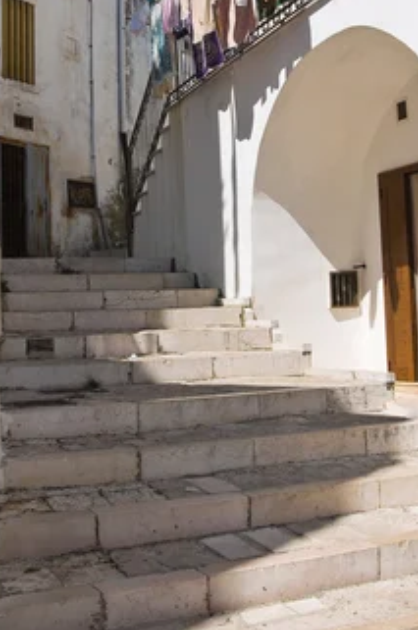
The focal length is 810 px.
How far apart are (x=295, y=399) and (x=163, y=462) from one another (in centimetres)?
164

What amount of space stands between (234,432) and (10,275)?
423 cm

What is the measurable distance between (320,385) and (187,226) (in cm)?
433

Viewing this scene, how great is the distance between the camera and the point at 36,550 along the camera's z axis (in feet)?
14.3

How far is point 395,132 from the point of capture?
8816 millimetres

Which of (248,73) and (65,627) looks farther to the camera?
(248,73)

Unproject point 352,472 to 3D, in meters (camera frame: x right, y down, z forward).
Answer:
(0.95, 1.03, 5.45)

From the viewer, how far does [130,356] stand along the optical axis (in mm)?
7750

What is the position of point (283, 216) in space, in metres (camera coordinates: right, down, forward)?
(0.86, -1.13, 9.21)

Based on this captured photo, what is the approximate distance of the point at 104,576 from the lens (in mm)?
4102

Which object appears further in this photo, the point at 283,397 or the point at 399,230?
the point at 399,230

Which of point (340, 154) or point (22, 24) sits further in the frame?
point (22, 24)

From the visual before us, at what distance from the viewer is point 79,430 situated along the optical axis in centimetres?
569

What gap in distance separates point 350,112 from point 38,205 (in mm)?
6789

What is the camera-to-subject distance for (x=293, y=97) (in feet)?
27.9

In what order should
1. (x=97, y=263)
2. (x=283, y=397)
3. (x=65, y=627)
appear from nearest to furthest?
1. (x=65, y=627)
2. (x=283, y=397)
3. (x=97, y=263)

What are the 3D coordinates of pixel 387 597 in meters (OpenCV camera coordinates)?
(0.92, 1.44, 4.25)

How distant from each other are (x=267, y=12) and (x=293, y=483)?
518 centimetres

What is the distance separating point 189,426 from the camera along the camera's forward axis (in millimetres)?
6049

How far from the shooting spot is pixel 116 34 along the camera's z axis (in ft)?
50.3

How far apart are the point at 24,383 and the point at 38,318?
56.4 inches

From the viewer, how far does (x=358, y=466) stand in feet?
18.5

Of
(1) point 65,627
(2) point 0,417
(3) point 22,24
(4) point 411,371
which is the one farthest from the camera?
(3) point 22,24
